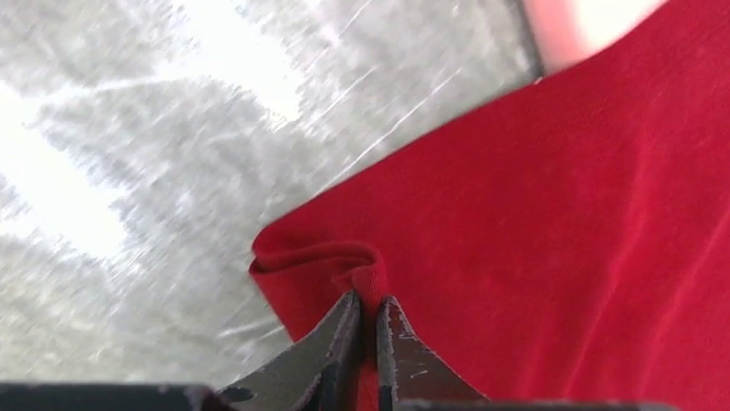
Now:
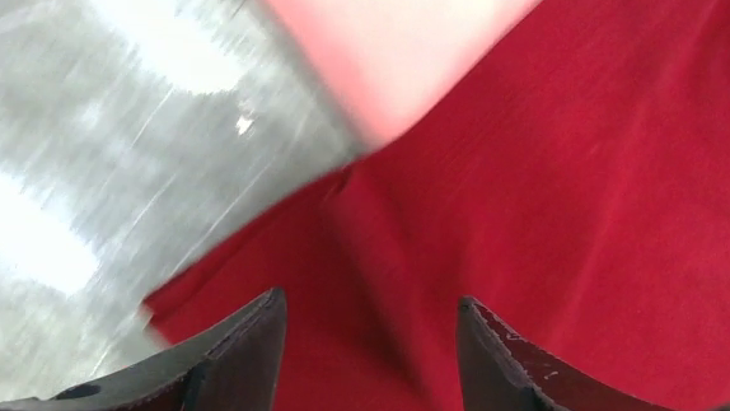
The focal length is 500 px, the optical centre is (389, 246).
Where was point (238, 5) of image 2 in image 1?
out of view
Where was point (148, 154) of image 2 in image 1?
[357, 39]
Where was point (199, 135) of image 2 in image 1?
[404, 29]
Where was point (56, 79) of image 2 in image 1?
out of view
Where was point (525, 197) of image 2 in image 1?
[677, 147]
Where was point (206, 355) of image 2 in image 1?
on the gripper
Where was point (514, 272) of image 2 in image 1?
[653, 221]
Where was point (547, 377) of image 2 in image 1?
on the gripper
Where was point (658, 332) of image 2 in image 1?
out of view
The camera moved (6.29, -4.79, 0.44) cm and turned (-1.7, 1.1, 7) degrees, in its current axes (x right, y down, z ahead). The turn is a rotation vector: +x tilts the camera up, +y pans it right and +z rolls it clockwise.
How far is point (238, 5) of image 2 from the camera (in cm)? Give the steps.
Match in image 1: out of view, so can't triangulate
Depth by eye ≈ 18.0 cm
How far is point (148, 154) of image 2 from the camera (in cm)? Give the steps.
Match in image 1: (357, 39)
Lens distortion: small
Corrected for the turn = (357, 39) rotated by (1.7, -1.1, -7) degrees = (321, 27)
Shift in x = 321 - 148 = 173 px
Pixels from centre = 321 - 389 = -68 px
Depth = (focal length · move right - pixels from centre · move ahead) / shift = (500 · 6.29 - (-68) · 0.44) / 173 = (3145 - (-29.92)) / 173 = 3174.92 / 173 = 18.4 cm
